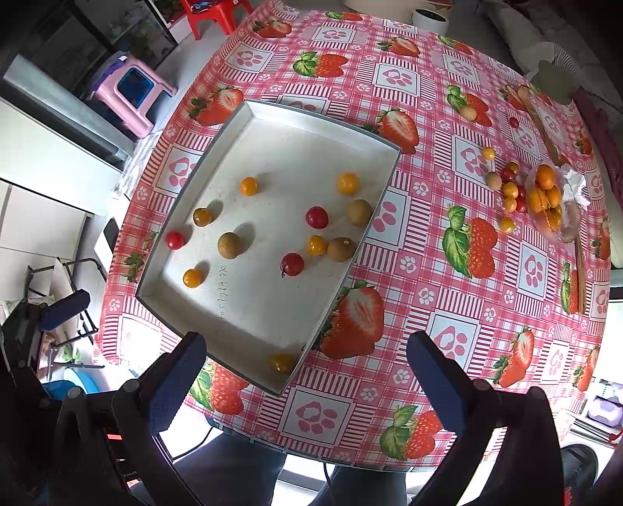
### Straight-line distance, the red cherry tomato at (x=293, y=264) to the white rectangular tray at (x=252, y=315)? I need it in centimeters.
7.4cm

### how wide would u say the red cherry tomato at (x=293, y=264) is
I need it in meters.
0.024m

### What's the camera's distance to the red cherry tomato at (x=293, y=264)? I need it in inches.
9.3in

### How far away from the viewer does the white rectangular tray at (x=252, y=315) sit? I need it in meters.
0.253m

